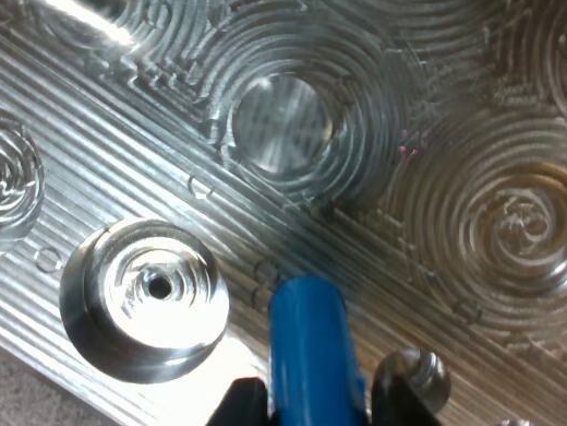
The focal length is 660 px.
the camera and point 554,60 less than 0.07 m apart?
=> No.
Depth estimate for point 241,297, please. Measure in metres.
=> 0.156 m.
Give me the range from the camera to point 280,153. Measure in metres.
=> 0.151 m.
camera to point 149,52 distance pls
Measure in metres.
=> 0.148 m.
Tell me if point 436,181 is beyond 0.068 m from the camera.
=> Yes.
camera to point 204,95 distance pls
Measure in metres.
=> 0.150 m.
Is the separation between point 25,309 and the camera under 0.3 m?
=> Yes.
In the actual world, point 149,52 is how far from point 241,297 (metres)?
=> 0.059 m.
